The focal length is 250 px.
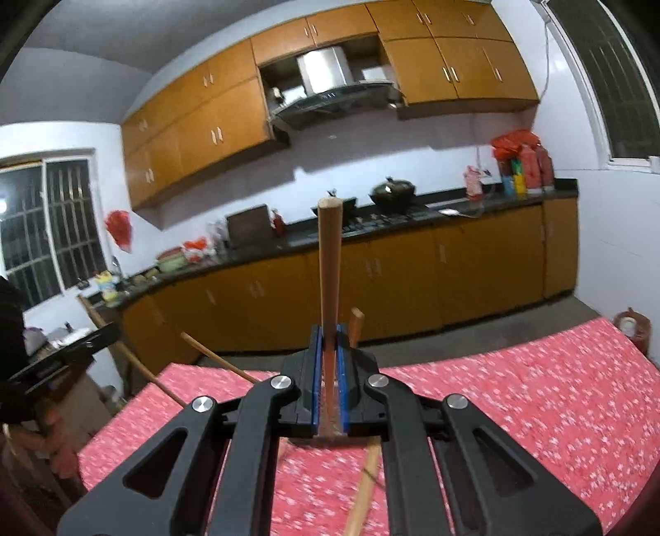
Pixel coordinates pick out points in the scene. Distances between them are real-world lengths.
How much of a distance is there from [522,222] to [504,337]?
27.99 inches

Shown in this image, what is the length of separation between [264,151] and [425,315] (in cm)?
163.7

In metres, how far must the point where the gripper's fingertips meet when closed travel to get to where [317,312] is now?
1.497

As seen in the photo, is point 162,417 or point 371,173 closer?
point 162,417

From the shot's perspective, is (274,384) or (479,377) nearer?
(274,384)

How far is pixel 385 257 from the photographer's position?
142.9 centimetres

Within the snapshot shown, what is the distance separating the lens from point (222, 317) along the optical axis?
1748mm

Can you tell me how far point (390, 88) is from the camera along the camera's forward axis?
50.50 inches

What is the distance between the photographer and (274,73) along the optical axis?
152.5cm

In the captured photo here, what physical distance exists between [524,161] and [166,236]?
10.896 feet

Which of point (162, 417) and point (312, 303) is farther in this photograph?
point (312, 303)

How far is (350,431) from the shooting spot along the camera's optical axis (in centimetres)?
6.7

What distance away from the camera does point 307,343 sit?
168.7 cm

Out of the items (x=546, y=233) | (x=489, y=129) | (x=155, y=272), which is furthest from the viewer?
(x=155, y=272)

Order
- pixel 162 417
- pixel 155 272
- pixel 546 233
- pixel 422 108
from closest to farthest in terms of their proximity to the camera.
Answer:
pixel 162 417 < pixel 546 233 < pixel 422 108 < pixel 155 272

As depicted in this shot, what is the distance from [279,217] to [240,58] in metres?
1.384

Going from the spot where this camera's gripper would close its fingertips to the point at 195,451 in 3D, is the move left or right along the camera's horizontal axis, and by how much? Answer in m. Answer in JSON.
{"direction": "left", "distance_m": 0.036}

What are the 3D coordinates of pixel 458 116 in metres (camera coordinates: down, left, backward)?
(-1.203, -1.024, -1.572)

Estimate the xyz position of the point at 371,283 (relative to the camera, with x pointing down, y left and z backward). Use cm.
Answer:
(9.2, -24.6, -148.9)

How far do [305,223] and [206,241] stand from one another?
0.990 m

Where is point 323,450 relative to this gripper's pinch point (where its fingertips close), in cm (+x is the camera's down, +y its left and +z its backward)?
(24.7, 1.0, -19.2)

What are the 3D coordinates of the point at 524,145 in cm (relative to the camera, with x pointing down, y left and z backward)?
(-86.5, -137.3, -124.7)

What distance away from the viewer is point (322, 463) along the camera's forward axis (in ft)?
0.977

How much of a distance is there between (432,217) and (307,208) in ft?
3.380

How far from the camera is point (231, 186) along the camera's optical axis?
205.8cm

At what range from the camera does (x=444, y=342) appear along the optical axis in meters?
1.434

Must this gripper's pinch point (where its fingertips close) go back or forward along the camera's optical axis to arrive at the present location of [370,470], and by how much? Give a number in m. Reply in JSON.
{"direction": "forward", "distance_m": 0.138}
